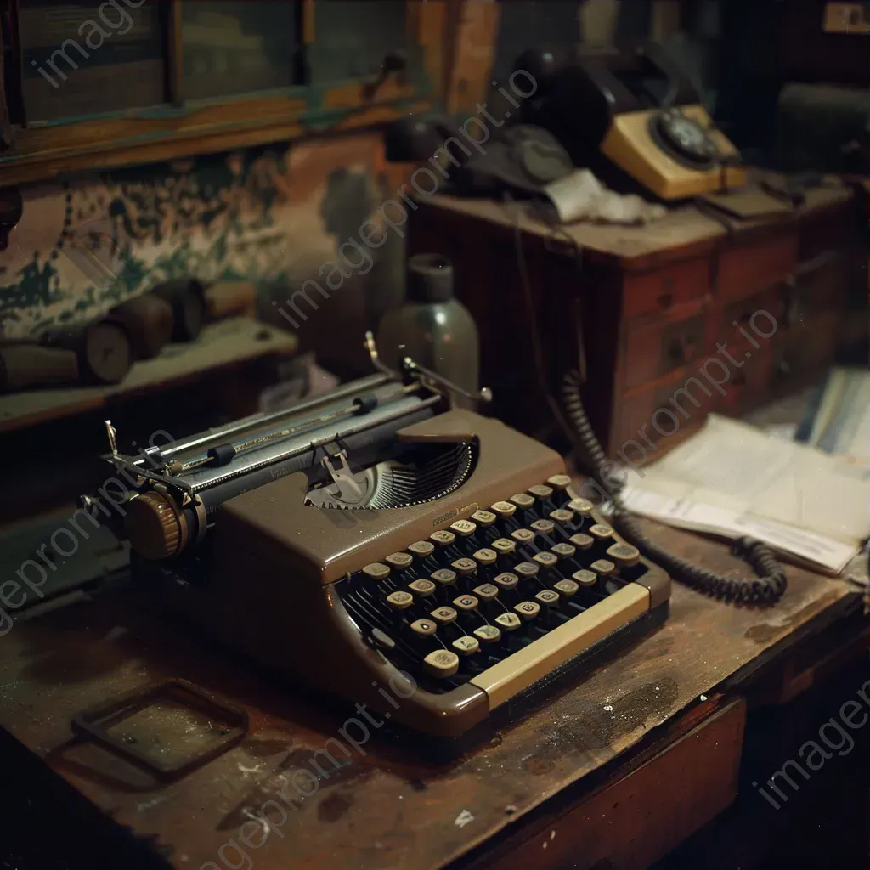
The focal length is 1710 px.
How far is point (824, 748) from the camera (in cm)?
153.6
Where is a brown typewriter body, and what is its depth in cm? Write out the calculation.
Location: (330, 553)
Edge pixels: (135, 571), (665, 588)
Apparent size = √((665 - 135)² + (588 - 571)²) = 530 px
Physical size ≈ 36.8 cm
Depth = focal length · physical size / apparent size = 1710 · 36.8 / 530 = 118.7 cm
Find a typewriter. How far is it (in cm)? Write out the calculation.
Location: (387, 554)
Edge pixels: (82, 498), (665, 615)
Apparent size = √((665 - 82)² + (615 - 498)²) = 595 px
Physical size ≈ 42.3 cm
Depth = focal length · physical size / apparent size = 1710 · 42.3 / 595 = 121.6 cm
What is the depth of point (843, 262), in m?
1.746
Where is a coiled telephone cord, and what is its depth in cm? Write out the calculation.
Location: (656, 551)
Edge pixels: (562, 398), (772, 602)
Apparent size = √((772 - 562)² + (602 - 398)²) = 293 px
Physical size ≈ 23.4 cm
Depth = focal length · physical size / apparent size = 1710 · 23.4 / 293 = 136.6 cm
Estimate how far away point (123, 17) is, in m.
1.386
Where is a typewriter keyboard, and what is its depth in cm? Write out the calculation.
Location: (488, 584)
Edge pixels: (365, 633), (613, 534)
Apparent size = √((613 - 365)² + (633 - 534)²) = 267 px
Physical size ≈ 19.0 cm
Depth = focal length · physical size / apparent size = 1710 · 19.0 / 267 = 121.7 cm
